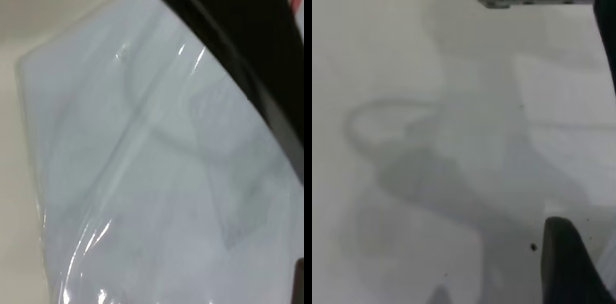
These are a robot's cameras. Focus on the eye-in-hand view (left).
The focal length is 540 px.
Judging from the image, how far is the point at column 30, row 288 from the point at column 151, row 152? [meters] Just about 0.104 m.
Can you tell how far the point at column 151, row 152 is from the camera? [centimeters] 30.7 cm from the camera.
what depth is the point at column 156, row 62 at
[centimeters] Roughly 33.0 cm from the viewpoint.
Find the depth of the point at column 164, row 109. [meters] 0.314 m or so.
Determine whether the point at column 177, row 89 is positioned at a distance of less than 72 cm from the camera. Yes
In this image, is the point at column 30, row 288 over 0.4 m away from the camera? No
